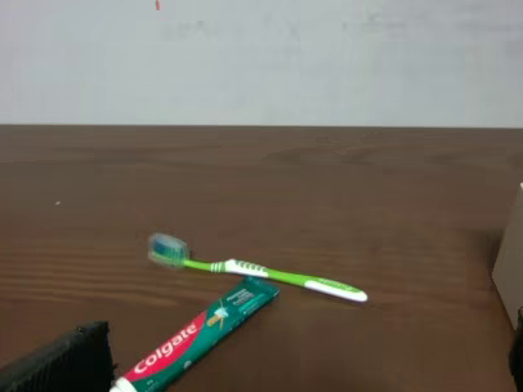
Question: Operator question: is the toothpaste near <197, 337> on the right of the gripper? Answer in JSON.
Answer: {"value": false}

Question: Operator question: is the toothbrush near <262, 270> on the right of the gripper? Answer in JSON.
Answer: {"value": false}

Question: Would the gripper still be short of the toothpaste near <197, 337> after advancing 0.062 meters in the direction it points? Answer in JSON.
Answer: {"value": true}

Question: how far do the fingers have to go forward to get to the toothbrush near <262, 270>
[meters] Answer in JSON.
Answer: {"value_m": 0.213}

